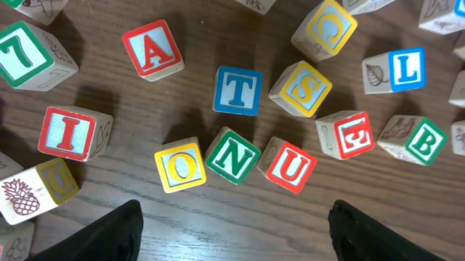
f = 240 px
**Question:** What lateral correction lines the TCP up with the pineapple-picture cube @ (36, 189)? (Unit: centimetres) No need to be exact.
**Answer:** 12 centimetres to the left, more or less.

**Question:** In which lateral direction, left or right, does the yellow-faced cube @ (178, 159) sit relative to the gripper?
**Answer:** I'd say left.

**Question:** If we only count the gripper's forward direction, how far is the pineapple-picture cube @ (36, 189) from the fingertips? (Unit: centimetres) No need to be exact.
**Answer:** 4 centimetres in the pointing direction.

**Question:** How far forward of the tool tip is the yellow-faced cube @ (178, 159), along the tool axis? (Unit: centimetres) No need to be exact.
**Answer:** 6 centimetres from the fingertips.

